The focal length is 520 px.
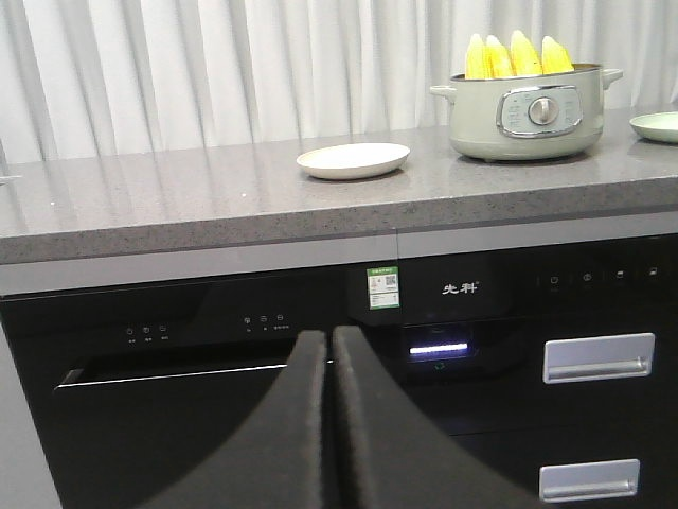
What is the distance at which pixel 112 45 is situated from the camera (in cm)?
125.9

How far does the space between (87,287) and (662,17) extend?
4.405 ft

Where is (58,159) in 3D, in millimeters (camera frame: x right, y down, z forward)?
(-677, -187, 1352)

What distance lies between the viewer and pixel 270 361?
792 mm

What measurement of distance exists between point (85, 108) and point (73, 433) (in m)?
0.812

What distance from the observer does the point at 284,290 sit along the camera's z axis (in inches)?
30.30

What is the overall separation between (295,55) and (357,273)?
71.9cm

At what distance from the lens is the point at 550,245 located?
74.8cm

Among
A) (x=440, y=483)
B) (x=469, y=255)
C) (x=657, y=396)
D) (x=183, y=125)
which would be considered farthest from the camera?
(x=183, y=125)

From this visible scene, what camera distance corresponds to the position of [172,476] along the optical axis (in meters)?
0.858

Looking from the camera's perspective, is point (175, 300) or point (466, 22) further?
point (466, 22)

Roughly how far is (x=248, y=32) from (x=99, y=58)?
37.0 centimetres

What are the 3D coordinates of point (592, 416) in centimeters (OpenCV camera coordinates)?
(42.1, 28.9, 84.6)

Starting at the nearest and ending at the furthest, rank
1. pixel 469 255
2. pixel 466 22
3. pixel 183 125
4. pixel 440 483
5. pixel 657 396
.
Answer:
pixel 440 483 → pixel 469 255 → pixel 657 396 → pixel 466 22 → pixel 183 125

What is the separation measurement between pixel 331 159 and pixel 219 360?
0.401 metres

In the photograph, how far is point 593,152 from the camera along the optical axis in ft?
2.867

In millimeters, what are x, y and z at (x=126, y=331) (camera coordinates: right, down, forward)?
(-294, 144, 784)

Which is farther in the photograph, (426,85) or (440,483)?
(426,85)

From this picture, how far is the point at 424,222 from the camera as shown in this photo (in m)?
0.726

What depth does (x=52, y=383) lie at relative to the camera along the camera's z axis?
80.4cm

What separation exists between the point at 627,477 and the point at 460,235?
534 millimetres

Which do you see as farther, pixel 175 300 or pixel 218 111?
pixel 218 111

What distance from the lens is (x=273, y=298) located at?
2.537 ft
